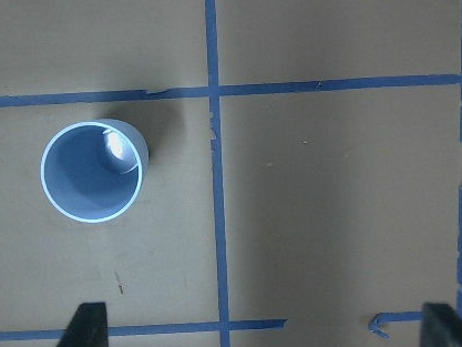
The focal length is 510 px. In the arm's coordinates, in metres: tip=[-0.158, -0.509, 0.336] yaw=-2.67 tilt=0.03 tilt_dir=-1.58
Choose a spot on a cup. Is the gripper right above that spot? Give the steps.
Cup: at (92, 173)
Going straight down, the gripper lands at: (230, 160)
Error right in the image ≈ -0.131 m
Error up in the image ≈ -0.007 m
Image right, in the arm's axes = (cos(yaw), sin(yaw)) = (cos(-2.67), sin(-2.67)) = (-0.891, -0.454)
Image up, in the arm's axes = (-sin(yaw), cos(yaw)) = (0.454, -0.891)
Move = error right × image right + error up × image up = -0.131 × (-0.891, -0.454) + (-0.007) × (0.454, -0.891) = (0.114, 0.066) m
Target = tip + move = (-0.158, -0.509) + (0.114, 0.066) = (-0.044, -0.443) m
Length of the move = √(0.114² + 0.066²) = 0.132 m
Lined up (within 0.02 m)? 0.132 ≥ 0.02, so no
